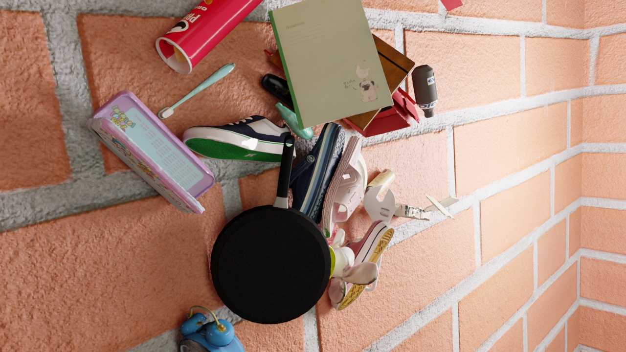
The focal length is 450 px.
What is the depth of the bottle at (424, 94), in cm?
95.4
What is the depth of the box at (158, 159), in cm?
70.0
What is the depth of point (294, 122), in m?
0.88
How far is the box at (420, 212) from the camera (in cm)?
113.2
